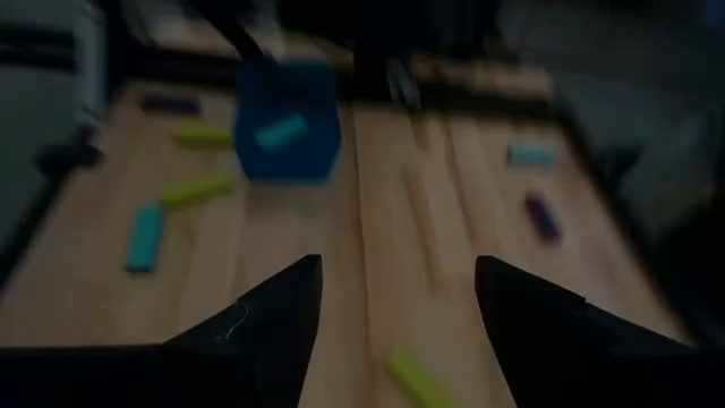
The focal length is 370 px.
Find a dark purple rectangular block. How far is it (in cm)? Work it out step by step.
Position in the image: (539, 214)
Opposite edges: (529, 194), (554, 240)
Size in the image = sqrt((554 - 529)**2 + (240 - 194)**2) = 52 px
Actual size ~ 7.4 cm
Depth = focal length * actual size / size in the image = 370 * 7.4 / 52 = 52.7 cm
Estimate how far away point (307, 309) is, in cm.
8.8
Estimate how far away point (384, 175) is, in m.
0.507
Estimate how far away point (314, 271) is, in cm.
9.3
